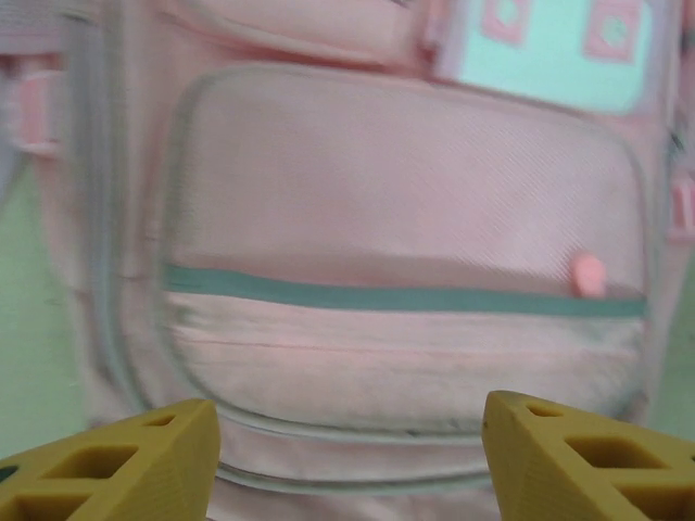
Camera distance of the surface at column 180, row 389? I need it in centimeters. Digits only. 18.5
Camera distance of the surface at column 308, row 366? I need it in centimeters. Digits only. 18.9
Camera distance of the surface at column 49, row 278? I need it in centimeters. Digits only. 19.3
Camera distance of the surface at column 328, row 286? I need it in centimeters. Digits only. 18.6
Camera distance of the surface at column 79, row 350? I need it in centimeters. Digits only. 19.4
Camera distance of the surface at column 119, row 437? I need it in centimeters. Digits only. 7.3
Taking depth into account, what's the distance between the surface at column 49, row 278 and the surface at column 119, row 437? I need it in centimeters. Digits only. 15.5
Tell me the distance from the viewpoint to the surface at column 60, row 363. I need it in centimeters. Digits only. 19.3
